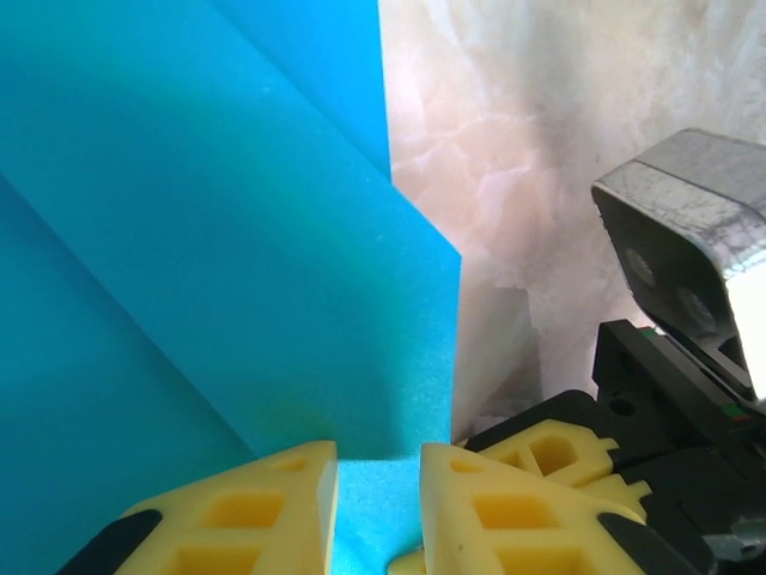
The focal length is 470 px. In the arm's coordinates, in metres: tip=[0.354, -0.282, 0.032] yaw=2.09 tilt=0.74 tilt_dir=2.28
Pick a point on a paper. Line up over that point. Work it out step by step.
Paper: pixel (205, 240)
Spot straight below the gripper: (374, 460)
Offset right in the picture ≈ -0.027 m
Offset up in the picture ≈ 0.048 m
Picture right, in the arm's axes = (cos(yaw), sin(yaw)) = (cos(2.09), sin(2.09)) = (-0.496, 0.868)
Picture up, in the arm's axes = (-sin(yaw), cos(yaw)) = (-0.868, -0.496)
Move = offset right * picture right + offset up * picture up = -0.027 * (-0.496, 0.868) + 0.048 * (-0.868, -0.496) = (-0.028, -0.047) m
Target = tip + move = (0.354, -0.282) + (-0.028, -0.047) = (0.326, -0.329) m
Length of the move = sqrt((-0.028)^2 + (-0.047)^2) = 0.055 m
Already lined up (within 0.02 m)? 0.055 >= 0.02, so no
